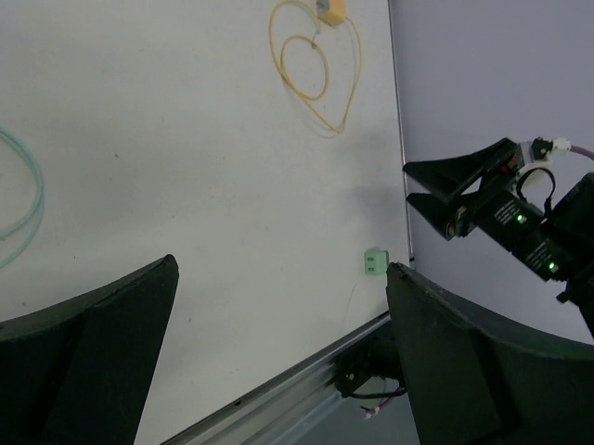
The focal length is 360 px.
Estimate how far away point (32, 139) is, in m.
0.282
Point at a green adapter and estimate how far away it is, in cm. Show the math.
Pixel: (375, 262)
Edges: (376, 248), (376, 274)
Span in pixels = 274 − 248 = 26 px
True span ≈ 4.6 cm
Distance = focal length × true span / span in pixels = 360 × 4.6 / 26 = 63.7 cm
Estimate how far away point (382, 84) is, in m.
0.731
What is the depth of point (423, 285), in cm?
11.2
